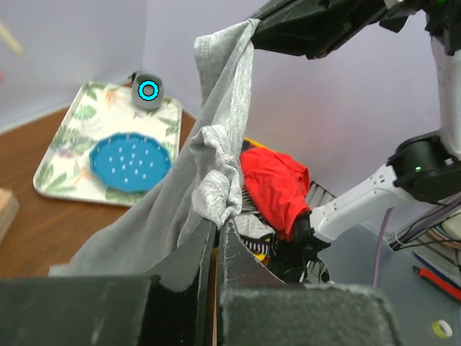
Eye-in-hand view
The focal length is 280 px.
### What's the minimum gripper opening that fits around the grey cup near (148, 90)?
3.8 in, roughly.

